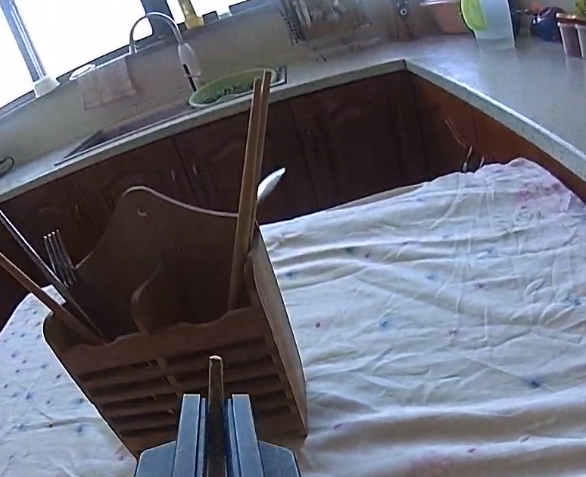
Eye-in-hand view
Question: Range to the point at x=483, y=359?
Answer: Estimated at 32.2 centimetres.

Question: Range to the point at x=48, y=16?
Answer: Estimated at 175.8 centimetres.

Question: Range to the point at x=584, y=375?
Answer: Estimated at 27.6 centimetres.

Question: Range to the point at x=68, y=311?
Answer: Estimated at 28.5 centimetres.

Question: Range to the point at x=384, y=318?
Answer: Estimated at 39.5 centimetres.

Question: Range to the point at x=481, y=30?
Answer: Estimated at 104.3 centimetres.

